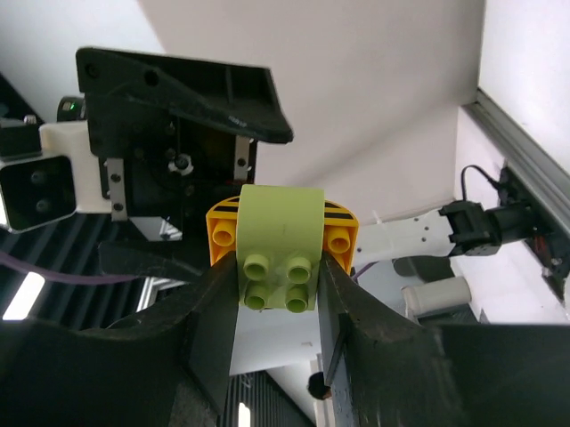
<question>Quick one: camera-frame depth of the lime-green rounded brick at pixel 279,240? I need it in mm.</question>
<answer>approximately 127 mm</answer>
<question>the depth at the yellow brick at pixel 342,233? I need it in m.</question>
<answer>approximately 0.138 m</answer>
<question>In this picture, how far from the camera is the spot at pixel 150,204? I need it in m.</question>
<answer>approximately 0.236 m</answer>
